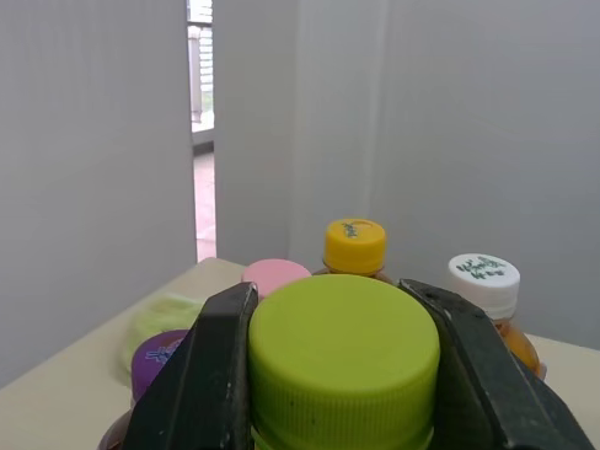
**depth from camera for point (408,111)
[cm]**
85.7 cm or so.

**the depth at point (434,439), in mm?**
That's 73 mm.

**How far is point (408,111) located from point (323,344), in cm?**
approx 83.4 cm

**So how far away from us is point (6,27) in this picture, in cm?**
About 55.5 cm from the camera.

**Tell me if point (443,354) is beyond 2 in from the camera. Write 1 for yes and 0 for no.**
1

